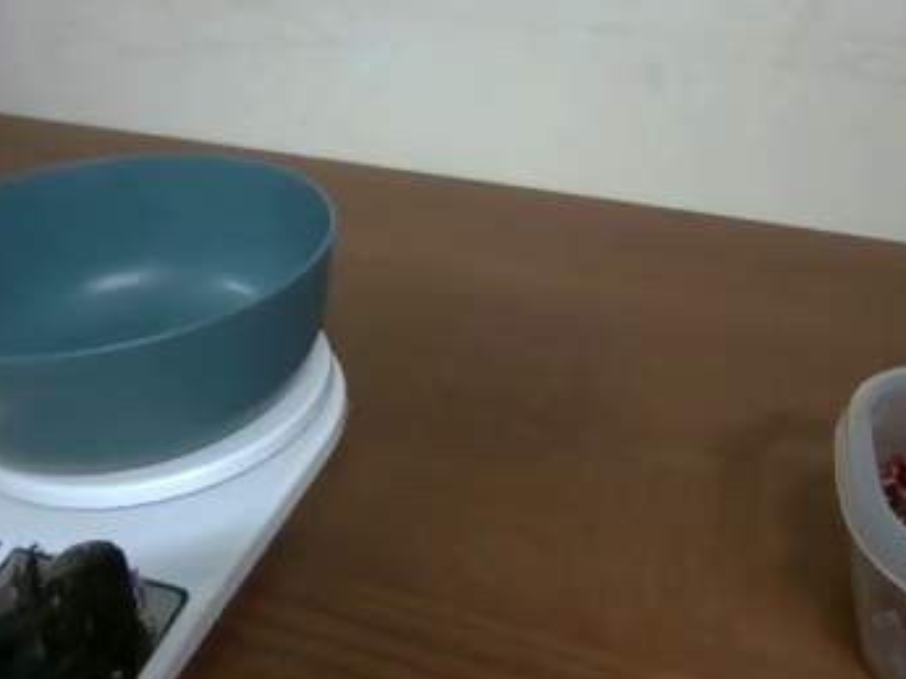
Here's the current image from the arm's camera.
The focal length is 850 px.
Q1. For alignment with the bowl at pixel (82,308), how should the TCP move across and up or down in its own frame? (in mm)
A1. 214 mm left / 99 mm down

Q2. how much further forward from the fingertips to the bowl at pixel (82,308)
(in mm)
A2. 270 mm

